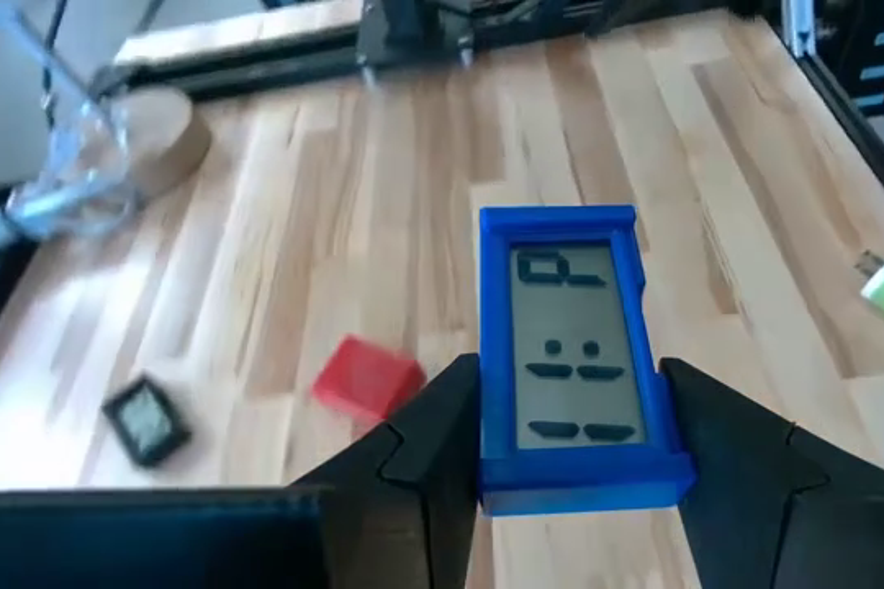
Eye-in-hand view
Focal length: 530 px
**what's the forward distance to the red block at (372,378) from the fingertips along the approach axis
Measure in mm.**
199 mm

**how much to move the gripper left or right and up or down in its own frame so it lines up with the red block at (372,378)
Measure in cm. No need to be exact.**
11 cm left, then 11 cm down

